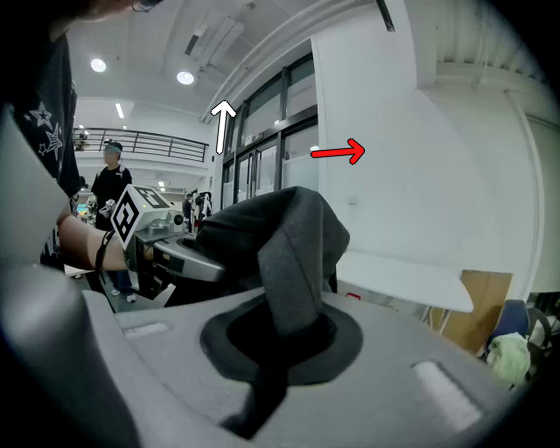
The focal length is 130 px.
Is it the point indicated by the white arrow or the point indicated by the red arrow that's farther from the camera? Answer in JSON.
{"estimate": "point indicated by the white arrow"}
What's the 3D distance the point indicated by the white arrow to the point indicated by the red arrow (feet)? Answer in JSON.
{"estimate_ft": 14.7}
